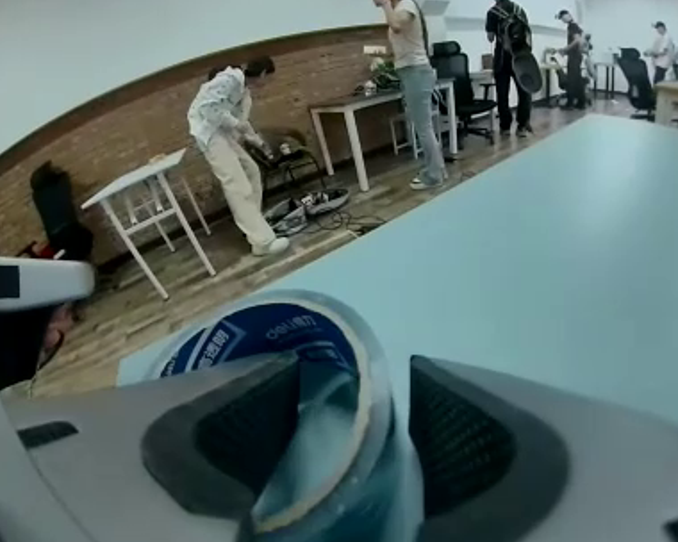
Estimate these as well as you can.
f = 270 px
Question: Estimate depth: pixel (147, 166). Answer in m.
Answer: I'd estimate 1.500m.

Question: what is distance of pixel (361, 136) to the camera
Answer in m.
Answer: 2.586m from the camera.

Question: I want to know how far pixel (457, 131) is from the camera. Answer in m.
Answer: Estimated at 2.522m.

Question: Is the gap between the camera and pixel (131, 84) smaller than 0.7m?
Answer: No

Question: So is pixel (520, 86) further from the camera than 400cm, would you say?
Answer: No

